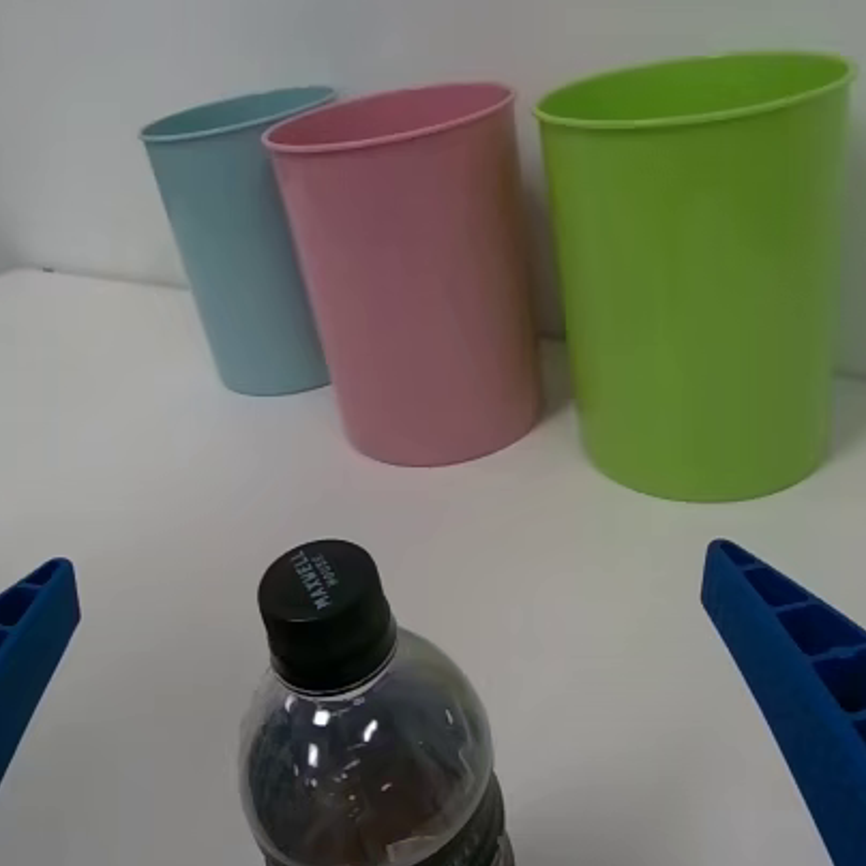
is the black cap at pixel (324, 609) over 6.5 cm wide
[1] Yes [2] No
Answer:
2
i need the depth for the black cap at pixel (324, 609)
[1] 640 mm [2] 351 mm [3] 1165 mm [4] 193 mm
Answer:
4
